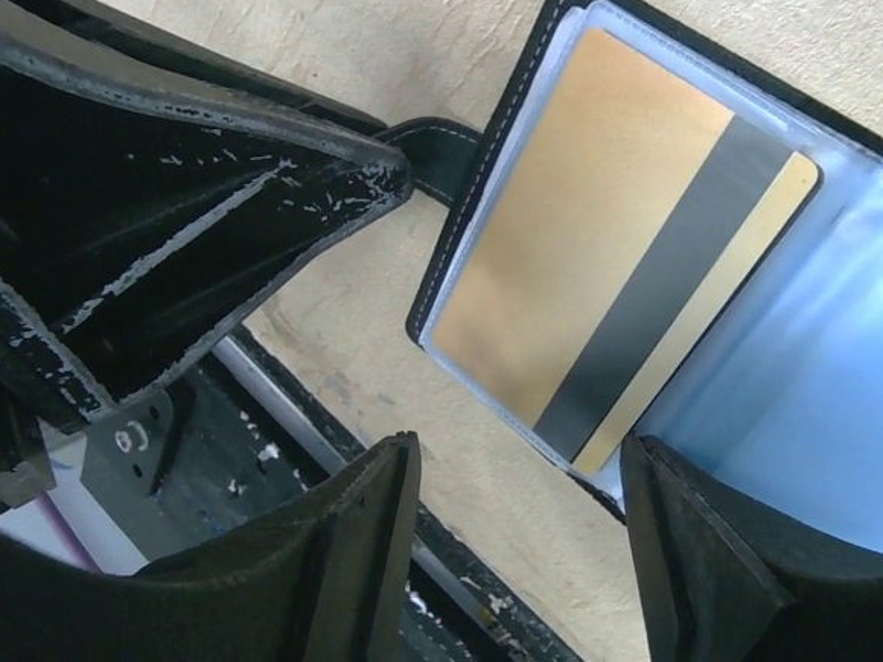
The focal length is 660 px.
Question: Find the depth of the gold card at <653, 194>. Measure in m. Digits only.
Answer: 0.135

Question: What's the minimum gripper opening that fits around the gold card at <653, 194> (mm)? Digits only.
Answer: 56

